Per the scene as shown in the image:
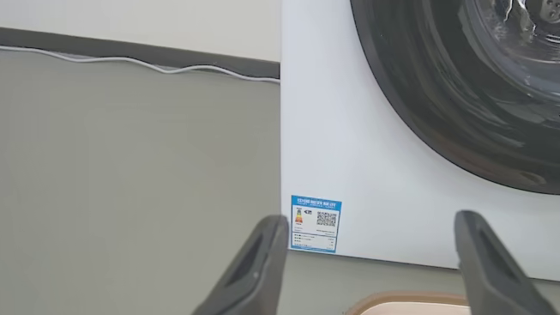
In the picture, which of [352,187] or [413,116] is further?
[352,187]

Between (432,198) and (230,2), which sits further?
(230,2)

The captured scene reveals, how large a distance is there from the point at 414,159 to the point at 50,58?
94.2 cm

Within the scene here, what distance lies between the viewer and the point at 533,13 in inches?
16.82

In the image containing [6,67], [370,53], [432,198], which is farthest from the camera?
[6,67]

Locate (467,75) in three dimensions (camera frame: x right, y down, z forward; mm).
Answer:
(207, -93, 447)

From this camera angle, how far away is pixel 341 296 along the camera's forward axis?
2.075 feet

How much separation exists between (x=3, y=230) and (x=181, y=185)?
26.4cm

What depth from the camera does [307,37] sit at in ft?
1.635

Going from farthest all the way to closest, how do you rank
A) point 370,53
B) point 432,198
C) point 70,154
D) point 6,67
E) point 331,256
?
point 6,67 > point 70,154 > point 331,256 > point 432,198 > point 370,53

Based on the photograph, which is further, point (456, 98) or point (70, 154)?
point (70, 154)

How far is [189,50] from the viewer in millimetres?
1132

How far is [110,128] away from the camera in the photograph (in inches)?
37.51

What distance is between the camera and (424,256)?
0.642 metres

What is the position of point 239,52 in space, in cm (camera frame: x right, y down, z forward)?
(-9.0, -25.3, 110.4)

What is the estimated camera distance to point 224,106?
41.11 inches

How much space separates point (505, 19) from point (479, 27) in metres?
0.032

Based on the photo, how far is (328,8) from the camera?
1.540 ft

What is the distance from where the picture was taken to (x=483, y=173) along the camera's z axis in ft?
1.568

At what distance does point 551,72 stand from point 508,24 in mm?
76

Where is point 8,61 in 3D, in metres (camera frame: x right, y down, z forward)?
(-0.595, -0.211, 1.110)

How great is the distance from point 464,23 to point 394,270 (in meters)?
0.409

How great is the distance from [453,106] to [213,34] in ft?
2.439
